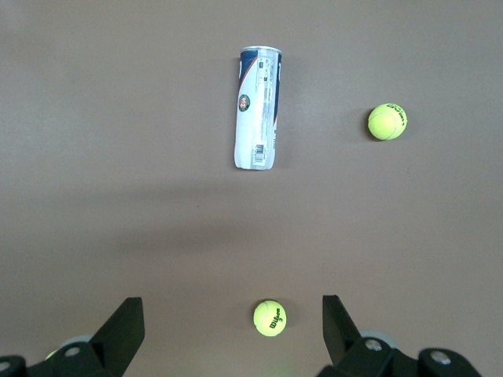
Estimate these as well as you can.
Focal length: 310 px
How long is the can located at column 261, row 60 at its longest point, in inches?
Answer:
8.1
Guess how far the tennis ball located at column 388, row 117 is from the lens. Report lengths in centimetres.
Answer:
54.5
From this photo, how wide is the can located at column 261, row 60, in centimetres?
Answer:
6.9
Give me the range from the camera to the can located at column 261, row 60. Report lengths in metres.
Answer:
0.509
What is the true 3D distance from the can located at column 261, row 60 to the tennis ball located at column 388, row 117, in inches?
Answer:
9.8
